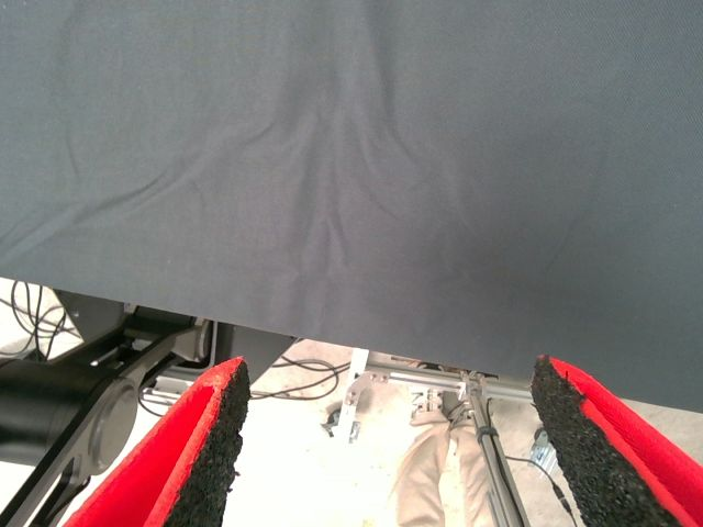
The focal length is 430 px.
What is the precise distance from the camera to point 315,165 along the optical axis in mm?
251

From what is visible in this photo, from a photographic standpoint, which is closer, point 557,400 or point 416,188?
point 557,400

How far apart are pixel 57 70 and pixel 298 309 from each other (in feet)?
0.639

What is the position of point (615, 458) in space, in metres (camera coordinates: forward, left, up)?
(0.069, -0.043, -0.031)

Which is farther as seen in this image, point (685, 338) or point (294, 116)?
point (685, 338)

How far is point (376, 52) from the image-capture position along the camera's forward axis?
0.225 meters

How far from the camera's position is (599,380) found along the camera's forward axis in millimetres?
306

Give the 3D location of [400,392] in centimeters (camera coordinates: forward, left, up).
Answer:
(155.6, -16.9, -44.4)

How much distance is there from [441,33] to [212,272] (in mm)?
197

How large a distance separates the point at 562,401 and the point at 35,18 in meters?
0.297

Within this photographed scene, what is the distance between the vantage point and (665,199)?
0.829 feet

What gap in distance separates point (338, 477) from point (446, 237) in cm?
170.8

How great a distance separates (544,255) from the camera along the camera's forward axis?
0.884 feet

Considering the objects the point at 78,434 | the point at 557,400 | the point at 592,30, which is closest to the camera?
the point at 557,400

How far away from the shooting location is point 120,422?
1.886ft

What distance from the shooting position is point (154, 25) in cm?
22.1

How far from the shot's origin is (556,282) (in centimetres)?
27.7

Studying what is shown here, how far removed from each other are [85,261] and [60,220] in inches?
1.17

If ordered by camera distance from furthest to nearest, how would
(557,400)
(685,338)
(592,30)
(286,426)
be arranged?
(286,426) > (685,338) > (592,30) > (557,400)

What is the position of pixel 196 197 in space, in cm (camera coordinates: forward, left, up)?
(25.9, 9.7, 4.6)

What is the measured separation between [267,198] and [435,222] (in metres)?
0.104

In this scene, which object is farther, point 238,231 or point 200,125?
point 238,231

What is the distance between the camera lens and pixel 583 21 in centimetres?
21.8
